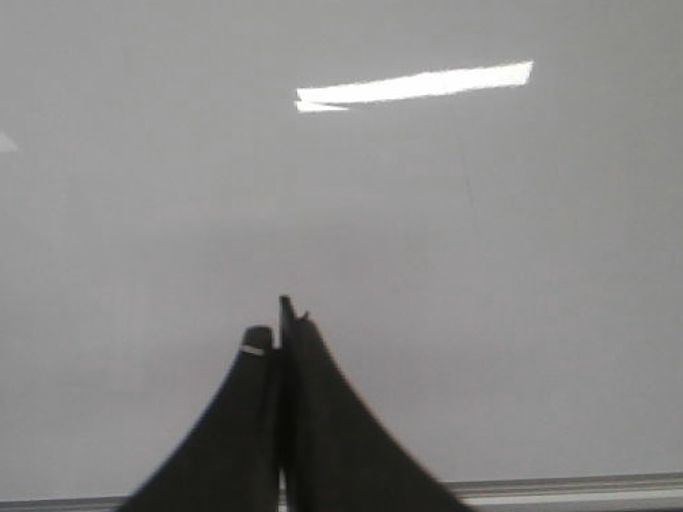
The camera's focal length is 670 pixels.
<question>Which way must the board @ (114, 16) move to reach the rail @ (603, 492), left or right?</question>
<answer>Right</answer>
<question>Answer up or down. In the frame, which way is the board @ (114, 16) from the rail @ (603, 492)?</question>
<answer>Up</answer>
<question>Does moving the gripper forward 200 mm result in the fingertips passing the board @ (114, 16)?</question>
<answer>Nope</answer>
